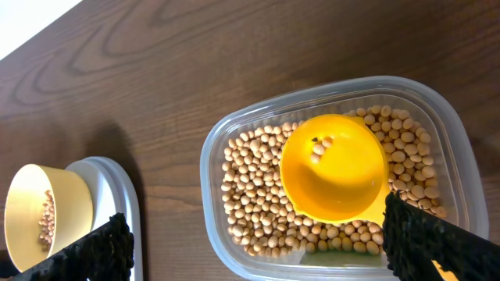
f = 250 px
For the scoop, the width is 64 millimetres.
